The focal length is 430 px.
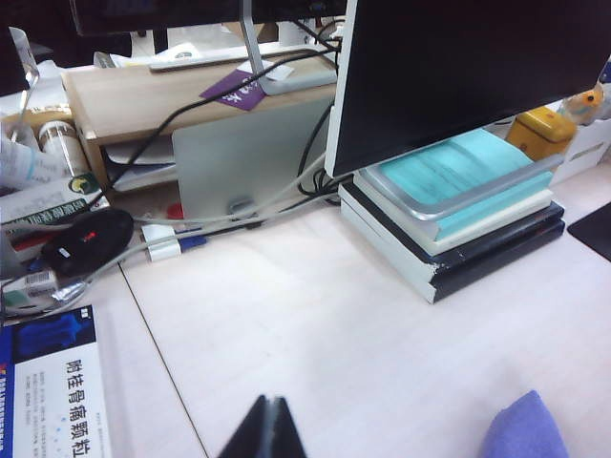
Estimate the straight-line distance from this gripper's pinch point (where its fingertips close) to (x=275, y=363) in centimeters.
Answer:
40.8

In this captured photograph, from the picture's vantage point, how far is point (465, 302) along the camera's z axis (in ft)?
1.89

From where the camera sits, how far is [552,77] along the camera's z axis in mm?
595

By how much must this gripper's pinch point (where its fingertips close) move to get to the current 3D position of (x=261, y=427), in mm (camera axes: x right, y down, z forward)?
(-1, 2, -7)

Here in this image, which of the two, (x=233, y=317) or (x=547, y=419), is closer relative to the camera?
(x=547, y=419)

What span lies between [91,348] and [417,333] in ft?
1.21

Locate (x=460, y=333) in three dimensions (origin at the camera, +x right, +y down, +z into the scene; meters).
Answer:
(0.183, 0.129, 0.540)

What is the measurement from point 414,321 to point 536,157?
1.236 feet

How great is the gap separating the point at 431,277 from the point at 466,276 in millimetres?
62

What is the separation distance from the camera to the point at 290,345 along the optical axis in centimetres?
50.5

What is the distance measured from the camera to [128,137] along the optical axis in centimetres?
56.1

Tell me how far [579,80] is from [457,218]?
12.29 inches

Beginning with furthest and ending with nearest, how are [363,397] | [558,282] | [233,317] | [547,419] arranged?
1. [558,282]
2. [233,317]
3. [363,397]
4. [547,419]

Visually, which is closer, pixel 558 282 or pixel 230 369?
pixel 230 369

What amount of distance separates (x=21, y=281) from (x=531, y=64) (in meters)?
0.67

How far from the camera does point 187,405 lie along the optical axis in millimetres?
442

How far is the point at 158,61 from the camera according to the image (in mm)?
722

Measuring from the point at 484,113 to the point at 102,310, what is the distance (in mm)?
526

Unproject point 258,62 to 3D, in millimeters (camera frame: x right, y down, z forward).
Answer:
(-86, -260, 673)

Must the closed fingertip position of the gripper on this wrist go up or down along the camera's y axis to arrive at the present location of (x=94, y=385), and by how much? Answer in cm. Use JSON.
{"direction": "down", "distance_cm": 11.4}

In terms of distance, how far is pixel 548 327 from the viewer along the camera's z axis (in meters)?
0.56

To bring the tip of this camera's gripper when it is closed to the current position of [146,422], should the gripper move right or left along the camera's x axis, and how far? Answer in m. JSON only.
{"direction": "left", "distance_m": 0.154}

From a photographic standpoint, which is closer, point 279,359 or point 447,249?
point 279,359

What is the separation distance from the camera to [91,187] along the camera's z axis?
57.6 centimetres

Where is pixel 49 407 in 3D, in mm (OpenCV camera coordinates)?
(-246, 166, 404)

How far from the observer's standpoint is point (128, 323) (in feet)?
1.66

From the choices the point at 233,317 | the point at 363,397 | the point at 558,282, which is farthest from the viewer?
the point at 558,282
